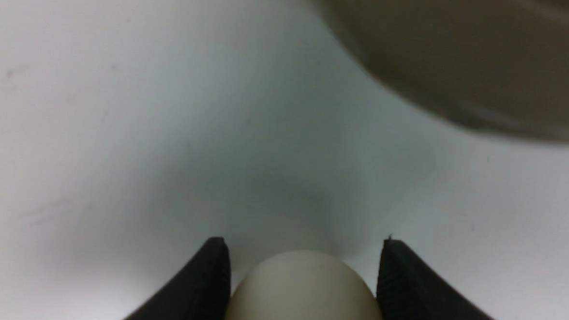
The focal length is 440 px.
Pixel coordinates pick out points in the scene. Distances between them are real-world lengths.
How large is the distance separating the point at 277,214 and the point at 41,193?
0.205 feet

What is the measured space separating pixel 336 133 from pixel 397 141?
0.062 ft

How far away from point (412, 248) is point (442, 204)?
1.6cm

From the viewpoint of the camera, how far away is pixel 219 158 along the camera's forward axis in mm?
123

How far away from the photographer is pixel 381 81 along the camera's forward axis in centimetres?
13.0

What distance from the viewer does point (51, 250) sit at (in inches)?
4.61

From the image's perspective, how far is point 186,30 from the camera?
0.121 m

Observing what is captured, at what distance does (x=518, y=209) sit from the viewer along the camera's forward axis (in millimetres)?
137

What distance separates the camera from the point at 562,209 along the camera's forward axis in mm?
140

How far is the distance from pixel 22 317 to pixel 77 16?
8.1cm

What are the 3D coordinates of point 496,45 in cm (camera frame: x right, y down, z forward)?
(6.5, -3.5, 13.4)

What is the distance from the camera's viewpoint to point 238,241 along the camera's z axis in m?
0.124

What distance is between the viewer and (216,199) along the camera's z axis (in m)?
0.123

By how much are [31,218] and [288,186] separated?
68 mm

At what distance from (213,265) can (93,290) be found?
4.3 centimetres

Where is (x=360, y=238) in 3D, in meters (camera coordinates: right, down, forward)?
(0.023, 0.023, 0.130)

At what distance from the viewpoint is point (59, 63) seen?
117mm

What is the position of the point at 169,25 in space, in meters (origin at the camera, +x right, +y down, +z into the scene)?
(-0.031, -0.037, 0.121)

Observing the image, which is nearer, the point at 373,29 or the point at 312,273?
the point at 312,273

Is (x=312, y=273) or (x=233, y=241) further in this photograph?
(x=233, y=241)
